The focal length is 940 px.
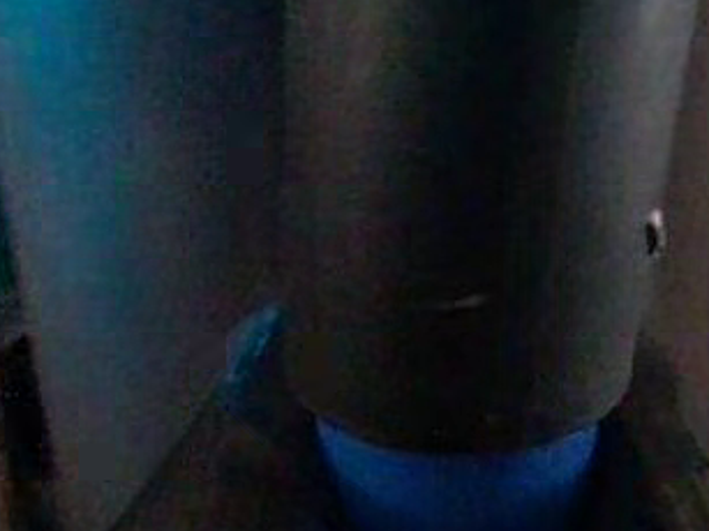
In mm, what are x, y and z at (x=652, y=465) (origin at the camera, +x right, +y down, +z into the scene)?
(20, 14, 63)

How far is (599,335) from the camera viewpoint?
0.196 ft

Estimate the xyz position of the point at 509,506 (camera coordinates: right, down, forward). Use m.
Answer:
(0.010, 0.016, 0.062)

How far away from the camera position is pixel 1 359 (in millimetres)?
823

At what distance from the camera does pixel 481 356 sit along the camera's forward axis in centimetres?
5.7

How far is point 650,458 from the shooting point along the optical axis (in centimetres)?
6.3

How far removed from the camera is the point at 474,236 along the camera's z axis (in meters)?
0.06

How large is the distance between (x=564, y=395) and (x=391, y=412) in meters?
0.01

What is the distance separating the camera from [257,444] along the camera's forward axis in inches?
2.50

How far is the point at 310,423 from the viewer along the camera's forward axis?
2.62 inches

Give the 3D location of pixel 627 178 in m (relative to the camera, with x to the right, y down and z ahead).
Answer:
(0.017, -0.005, 0.057)

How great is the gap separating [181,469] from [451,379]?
20 millimetres

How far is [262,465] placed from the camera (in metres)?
0.06

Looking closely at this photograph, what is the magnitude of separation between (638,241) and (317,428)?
0.03 metres

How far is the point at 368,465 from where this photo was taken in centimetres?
6.2
